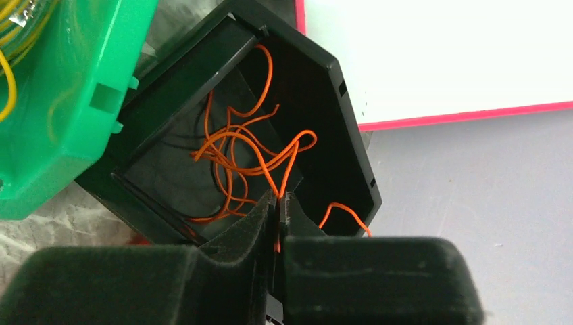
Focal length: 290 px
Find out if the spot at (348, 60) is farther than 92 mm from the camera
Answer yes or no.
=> yes
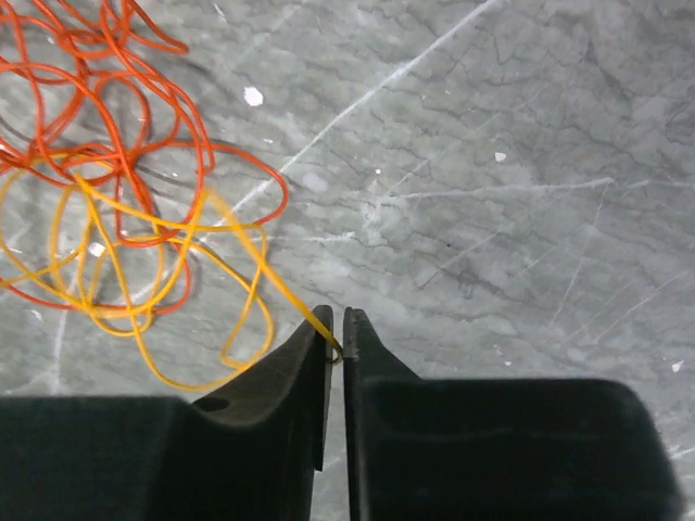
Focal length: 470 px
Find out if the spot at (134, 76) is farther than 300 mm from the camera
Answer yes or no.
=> no
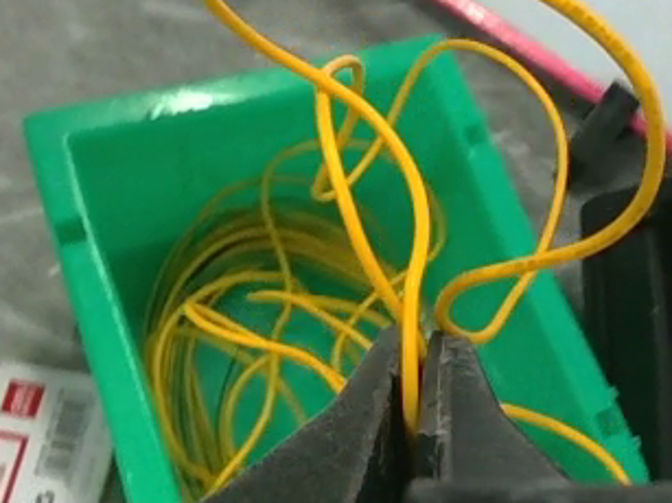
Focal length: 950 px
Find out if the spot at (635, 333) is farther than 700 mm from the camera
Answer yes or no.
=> no
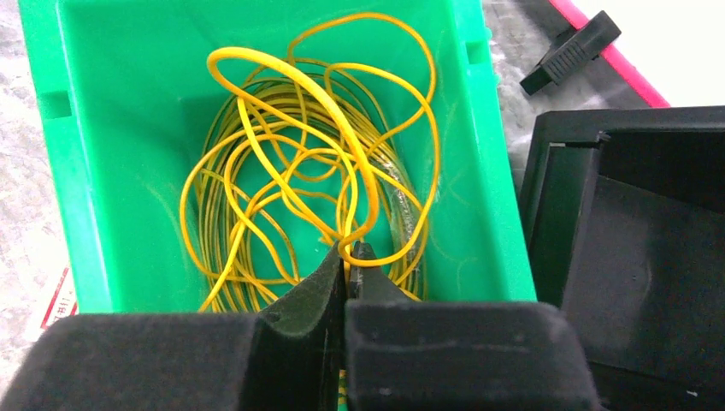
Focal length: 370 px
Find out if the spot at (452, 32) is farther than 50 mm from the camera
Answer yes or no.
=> yes
